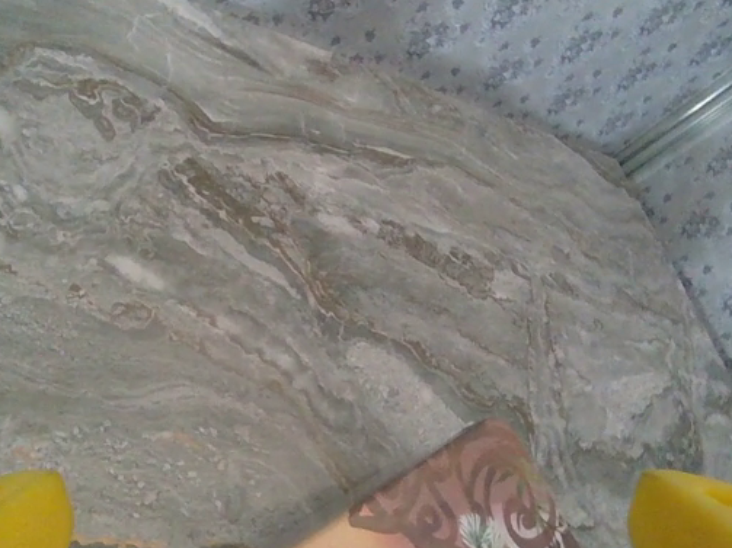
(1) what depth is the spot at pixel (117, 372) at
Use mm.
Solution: 272 mm
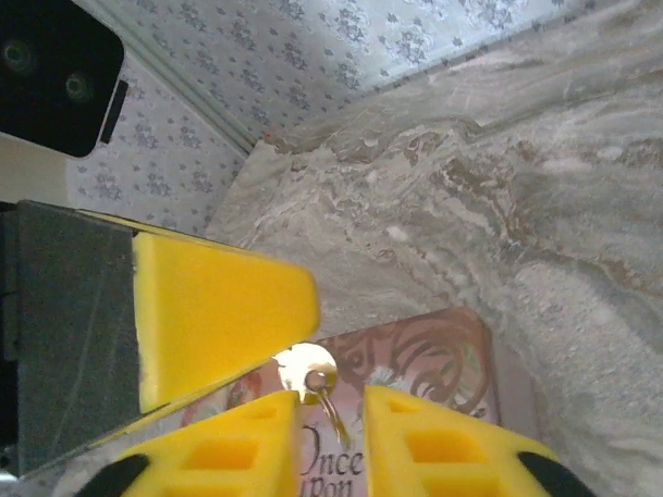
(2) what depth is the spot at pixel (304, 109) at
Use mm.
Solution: 742 mm
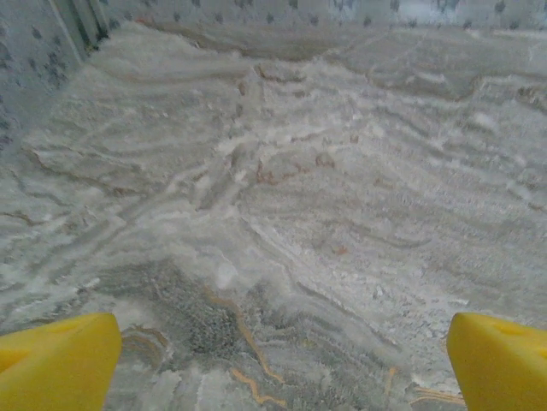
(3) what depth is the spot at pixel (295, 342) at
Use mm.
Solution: 162 mm
